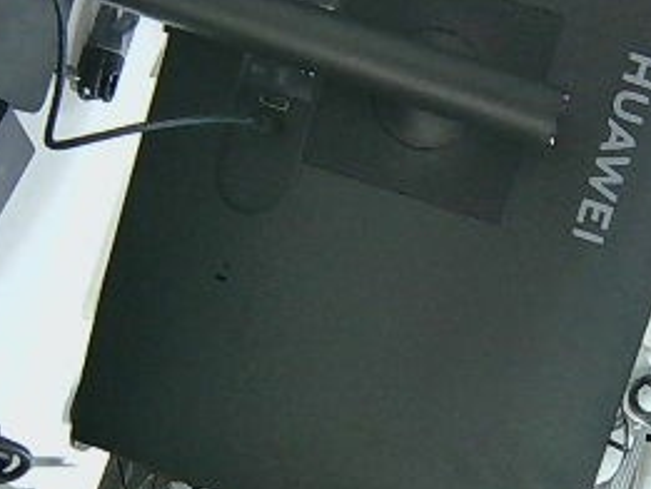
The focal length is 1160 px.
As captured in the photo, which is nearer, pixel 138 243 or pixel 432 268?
pixel 432 268

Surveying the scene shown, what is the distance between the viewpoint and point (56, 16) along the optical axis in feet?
2.46

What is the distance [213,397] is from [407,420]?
12.0 centimetres

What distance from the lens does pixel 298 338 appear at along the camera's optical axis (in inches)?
26.96

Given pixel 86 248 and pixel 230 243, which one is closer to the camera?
pixel 230 243

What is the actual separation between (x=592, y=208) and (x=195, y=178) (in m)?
0.23

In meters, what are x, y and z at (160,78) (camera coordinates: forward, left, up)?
(0.710, 0.094, 0.096)

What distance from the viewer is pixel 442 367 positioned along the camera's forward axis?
0.66 m

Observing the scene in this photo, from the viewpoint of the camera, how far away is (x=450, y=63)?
1.930 feet

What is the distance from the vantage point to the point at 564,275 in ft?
2.11

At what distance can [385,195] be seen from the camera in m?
0.67

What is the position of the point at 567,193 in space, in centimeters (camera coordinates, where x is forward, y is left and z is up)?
(64.1, -13.5, 2.9)

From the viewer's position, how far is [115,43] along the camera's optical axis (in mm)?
851

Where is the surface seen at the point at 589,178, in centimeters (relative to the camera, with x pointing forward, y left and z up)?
(63.9, -14.7, 3.7)

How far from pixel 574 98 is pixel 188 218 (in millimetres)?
236

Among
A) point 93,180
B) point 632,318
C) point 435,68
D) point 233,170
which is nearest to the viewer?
point 435,68

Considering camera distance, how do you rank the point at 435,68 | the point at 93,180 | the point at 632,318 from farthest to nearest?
the point at 93,180 → the point at 632,318 → the point at 435,68

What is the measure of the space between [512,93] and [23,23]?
30.5 centimetres

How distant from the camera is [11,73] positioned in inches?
28.51

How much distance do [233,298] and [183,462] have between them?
4.21 inches

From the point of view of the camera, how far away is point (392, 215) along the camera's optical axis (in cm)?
66.6

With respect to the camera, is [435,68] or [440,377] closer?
[435,68]

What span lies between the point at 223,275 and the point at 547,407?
206 mm
